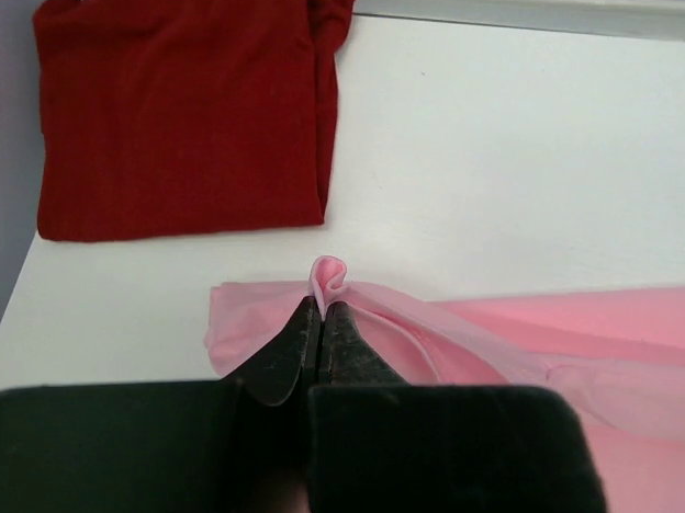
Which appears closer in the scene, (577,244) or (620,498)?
(620,498)

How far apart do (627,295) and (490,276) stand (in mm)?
85

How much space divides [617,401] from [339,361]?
0.238 metres

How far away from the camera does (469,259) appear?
0.296m

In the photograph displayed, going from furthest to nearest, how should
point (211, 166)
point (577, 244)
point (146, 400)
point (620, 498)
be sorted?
point (211, 166) > point (577, 244) > point (620, 498) > point (146, 400)

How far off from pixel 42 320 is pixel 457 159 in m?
0.352

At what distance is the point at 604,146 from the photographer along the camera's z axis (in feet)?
0.983

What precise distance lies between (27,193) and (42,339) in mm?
138

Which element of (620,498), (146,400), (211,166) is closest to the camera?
(146,400)

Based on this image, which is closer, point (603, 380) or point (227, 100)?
point (603, 380)

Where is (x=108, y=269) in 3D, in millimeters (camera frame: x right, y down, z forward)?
(-190, 10, 347)

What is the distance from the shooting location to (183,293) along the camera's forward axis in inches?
12.94

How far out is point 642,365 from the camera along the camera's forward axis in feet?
0.831

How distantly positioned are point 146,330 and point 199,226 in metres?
0.089

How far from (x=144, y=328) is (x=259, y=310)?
0.095m

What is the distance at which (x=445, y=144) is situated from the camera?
0.322 metres

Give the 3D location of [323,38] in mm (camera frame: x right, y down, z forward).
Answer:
(-15, -174, 343)

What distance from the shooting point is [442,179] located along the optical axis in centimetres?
31.5

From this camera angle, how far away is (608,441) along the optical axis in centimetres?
25.0

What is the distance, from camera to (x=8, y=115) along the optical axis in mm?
360

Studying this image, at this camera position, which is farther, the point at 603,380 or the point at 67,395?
the point at 603,380

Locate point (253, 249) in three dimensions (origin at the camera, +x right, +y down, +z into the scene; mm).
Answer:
(-68, -5, 328)

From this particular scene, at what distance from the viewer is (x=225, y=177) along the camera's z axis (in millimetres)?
325
